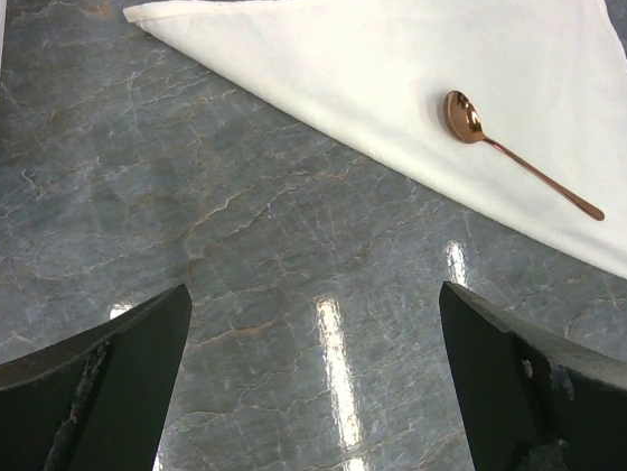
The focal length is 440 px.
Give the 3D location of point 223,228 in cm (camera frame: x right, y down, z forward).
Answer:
(-6.9, -0.5, 33.7)

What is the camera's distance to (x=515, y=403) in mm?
92

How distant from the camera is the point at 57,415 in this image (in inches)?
2.96

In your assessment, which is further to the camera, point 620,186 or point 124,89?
point 620,186

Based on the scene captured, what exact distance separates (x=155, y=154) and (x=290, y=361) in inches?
7.38

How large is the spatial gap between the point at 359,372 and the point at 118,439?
10.81 inches

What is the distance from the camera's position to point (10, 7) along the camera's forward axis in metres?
0.316

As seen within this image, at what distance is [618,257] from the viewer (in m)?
0.434

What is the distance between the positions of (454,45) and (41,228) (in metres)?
0.381

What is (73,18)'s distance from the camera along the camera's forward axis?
0.326 meters

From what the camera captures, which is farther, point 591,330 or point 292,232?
point 591,330

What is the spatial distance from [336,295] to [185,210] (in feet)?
0.442

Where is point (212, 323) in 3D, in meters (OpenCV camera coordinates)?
(-0.075, 0.065, 0.326)

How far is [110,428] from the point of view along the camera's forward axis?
9.3 centimetres

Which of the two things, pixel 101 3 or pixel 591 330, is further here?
pixel 591 330

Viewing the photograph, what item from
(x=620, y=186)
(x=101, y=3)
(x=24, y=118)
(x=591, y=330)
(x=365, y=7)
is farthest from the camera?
(x=620, y=186)

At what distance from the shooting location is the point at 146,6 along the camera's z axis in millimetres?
330

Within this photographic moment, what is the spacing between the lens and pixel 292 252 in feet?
1.144

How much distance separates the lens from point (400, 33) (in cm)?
39.8

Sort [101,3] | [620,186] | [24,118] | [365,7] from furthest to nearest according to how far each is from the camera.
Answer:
[620,186]
[365,7]
[101,3]
[24,118]

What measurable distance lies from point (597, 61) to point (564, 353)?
49.7 centimetres

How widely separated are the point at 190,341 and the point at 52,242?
118 mm

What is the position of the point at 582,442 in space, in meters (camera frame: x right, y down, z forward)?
(0.043, 0.033, 0.068)
